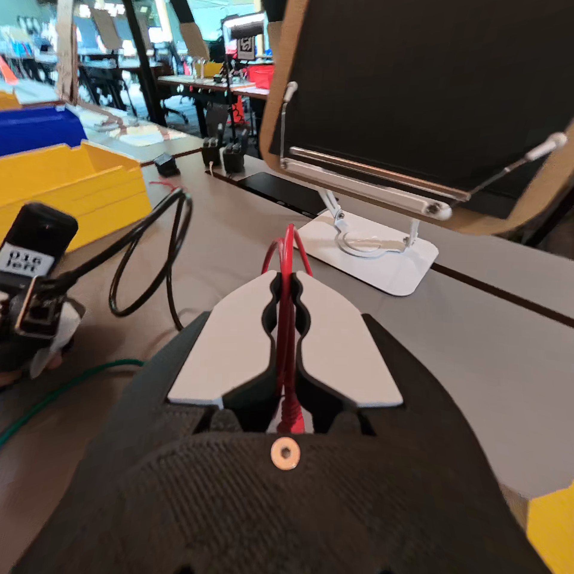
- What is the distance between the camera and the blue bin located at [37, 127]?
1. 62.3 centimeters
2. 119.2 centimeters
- 1
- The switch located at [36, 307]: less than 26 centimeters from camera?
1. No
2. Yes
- 2
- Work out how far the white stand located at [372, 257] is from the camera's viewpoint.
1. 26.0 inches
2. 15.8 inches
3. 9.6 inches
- 2
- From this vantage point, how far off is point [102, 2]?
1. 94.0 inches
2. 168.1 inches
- 2
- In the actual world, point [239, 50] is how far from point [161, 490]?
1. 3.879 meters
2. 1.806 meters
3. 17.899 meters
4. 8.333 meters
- 1
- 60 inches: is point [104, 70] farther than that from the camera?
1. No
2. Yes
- 2
